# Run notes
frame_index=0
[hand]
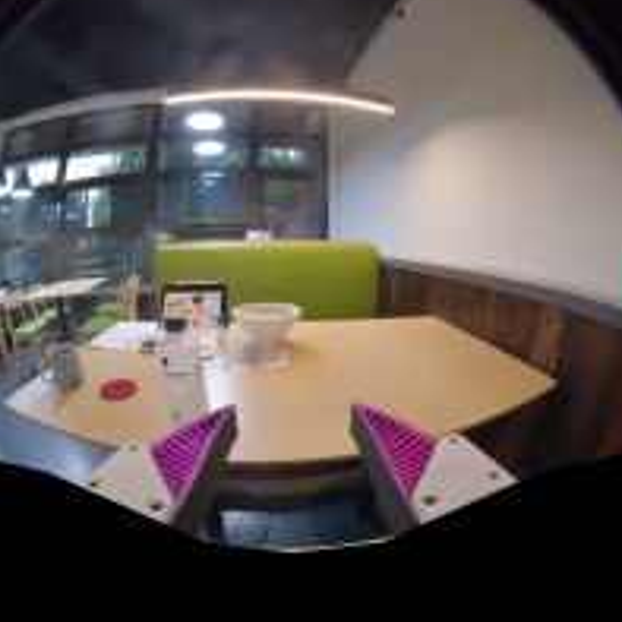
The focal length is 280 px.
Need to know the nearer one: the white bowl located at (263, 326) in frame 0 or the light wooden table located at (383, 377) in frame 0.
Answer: The light wooden table.
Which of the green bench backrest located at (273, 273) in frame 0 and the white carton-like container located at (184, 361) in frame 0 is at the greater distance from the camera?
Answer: The green bench backrest.
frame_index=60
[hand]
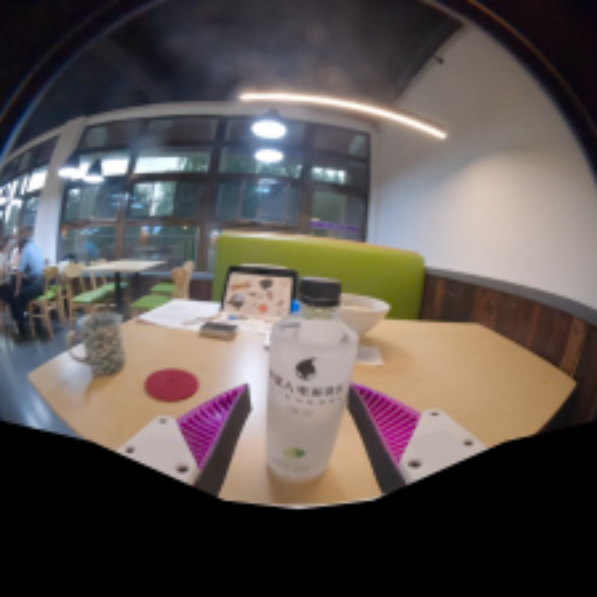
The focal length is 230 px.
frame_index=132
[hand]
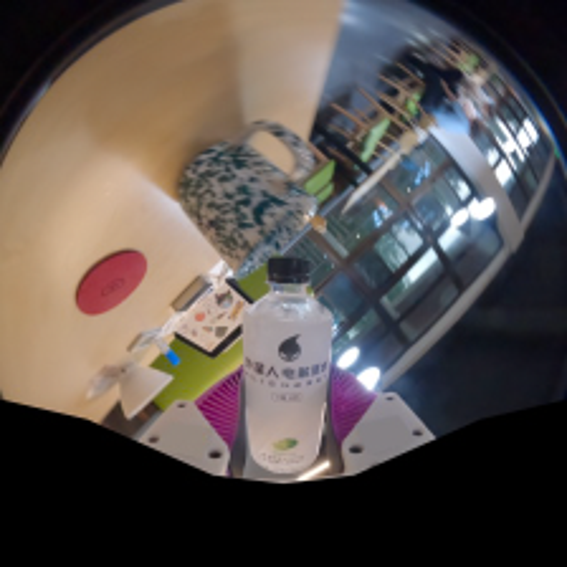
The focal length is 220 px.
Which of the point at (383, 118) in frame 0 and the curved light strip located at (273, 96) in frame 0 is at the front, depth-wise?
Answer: The curved light strip located at (273, 96) in frame 0.
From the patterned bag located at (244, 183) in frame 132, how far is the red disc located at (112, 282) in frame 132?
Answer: Around 0.16 meters.
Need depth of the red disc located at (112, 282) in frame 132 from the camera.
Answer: Around 0.17 meters.
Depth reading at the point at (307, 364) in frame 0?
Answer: Around 0.66 meters.
